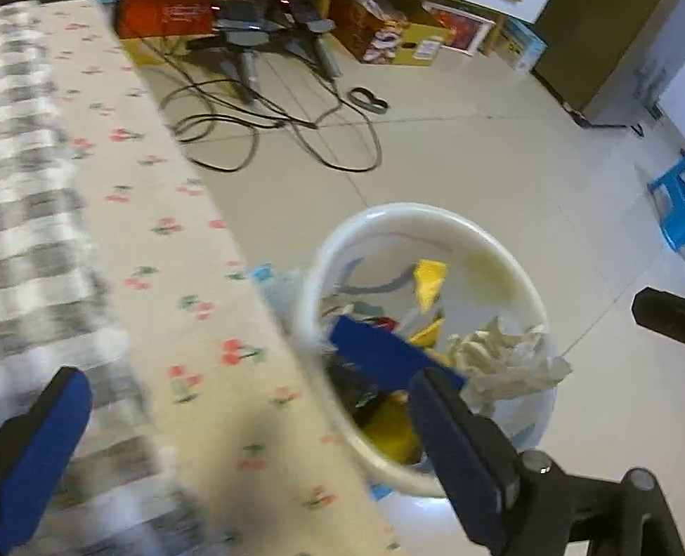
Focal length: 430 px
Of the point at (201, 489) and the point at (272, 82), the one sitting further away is the point at (272, 82).
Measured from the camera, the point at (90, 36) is 25.8 cm away.
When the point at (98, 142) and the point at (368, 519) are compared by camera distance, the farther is the point at (98, 142).
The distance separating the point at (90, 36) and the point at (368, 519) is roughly 37.2 cm.
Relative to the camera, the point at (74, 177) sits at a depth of 19.6 cm.
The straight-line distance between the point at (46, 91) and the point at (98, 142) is 6.0 cm.
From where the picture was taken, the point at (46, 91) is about 20.9 cm away.
